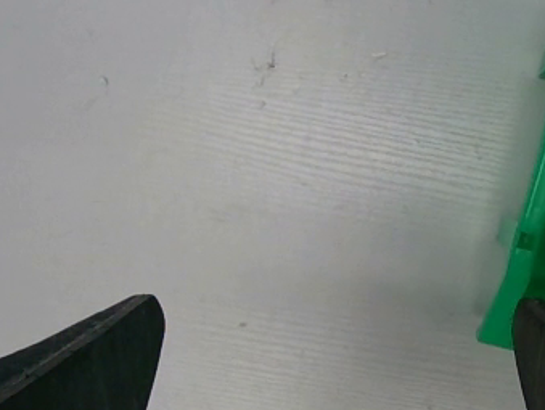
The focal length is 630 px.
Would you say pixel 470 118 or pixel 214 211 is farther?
pixel 214 211

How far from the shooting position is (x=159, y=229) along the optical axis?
369 mm

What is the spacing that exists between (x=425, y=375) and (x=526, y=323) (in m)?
0.21

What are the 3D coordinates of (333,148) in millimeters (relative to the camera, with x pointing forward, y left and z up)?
(345, -34, 30)

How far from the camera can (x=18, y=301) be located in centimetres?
39.1

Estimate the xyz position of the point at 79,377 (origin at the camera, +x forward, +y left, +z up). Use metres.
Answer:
(0.111, 0.033, -0.030)

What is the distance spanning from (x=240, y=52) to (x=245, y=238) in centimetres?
10.3

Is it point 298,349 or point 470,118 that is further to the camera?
point 298,349

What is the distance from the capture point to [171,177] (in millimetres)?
367

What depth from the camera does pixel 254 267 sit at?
356mm

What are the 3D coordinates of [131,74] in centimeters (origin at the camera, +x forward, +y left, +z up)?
(37.3, 7.8, 7.3)

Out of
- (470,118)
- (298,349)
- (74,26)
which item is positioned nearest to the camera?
(470,118)

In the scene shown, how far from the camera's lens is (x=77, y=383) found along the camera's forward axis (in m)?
0.11

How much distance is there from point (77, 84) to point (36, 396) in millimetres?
309

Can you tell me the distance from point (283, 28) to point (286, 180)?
8.3 cm

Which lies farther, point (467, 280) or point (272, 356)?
point (272, 356)

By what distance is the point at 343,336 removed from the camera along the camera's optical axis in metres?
0.34

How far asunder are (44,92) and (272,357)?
7.94 inches

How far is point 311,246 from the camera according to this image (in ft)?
1.14

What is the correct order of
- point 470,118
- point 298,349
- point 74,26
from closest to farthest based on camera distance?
point 470,118, point 298,349, point 74,26

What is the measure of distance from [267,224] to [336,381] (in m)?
0.10

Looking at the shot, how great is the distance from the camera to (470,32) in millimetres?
326

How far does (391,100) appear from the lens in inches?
13.26
